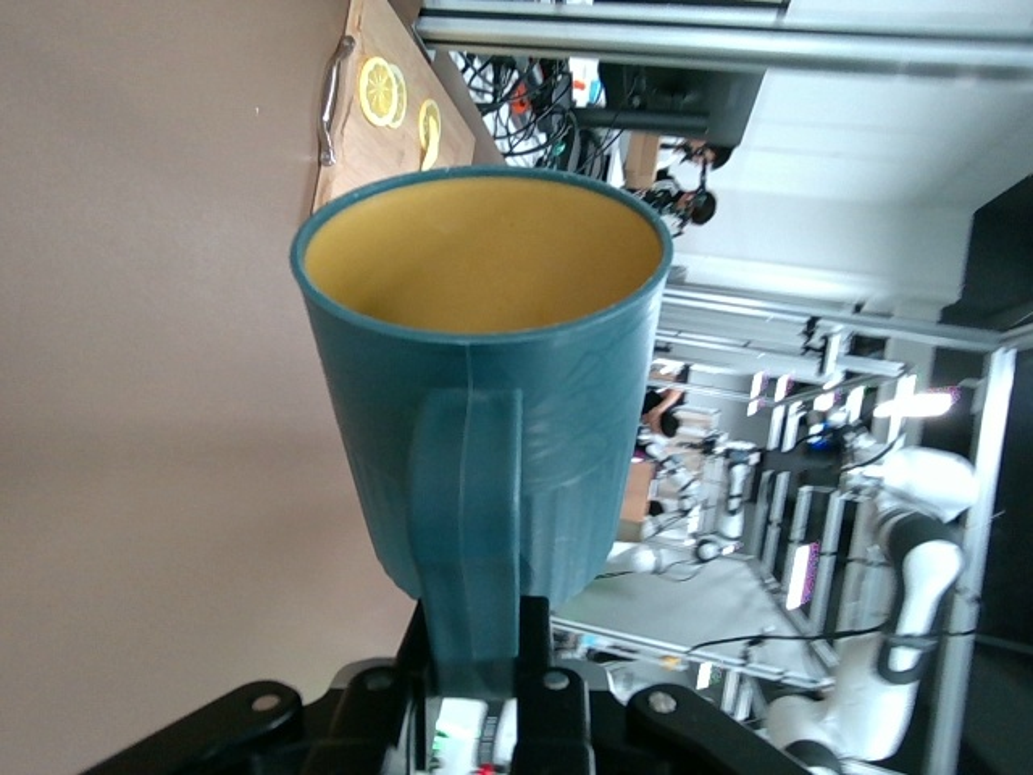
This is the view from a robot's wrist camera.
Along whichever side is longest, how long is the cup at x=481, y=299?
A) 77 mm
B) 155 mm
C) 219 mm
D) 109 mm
D)

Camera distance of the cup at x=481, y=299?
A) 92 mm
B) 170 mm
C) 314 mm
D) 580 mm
B)

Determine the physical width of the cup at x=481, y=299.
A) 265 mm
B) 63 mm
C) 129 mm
B)

